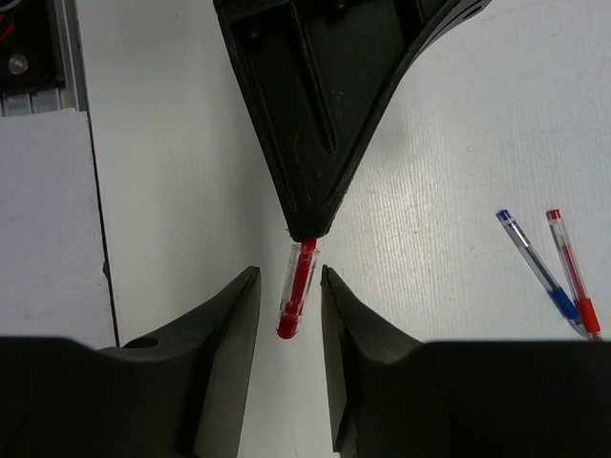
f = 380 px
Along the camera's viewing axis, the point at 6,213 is 36.2 cm out.
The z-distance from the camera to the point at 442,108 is 34.0 cm.
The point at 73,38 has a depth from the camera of 35.8 cm.
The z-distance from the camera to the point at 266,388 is 35.0 cm.
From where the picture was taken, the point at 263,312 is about 35.0 cm away.
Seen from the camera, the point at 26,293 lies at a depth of 36.1 cm.
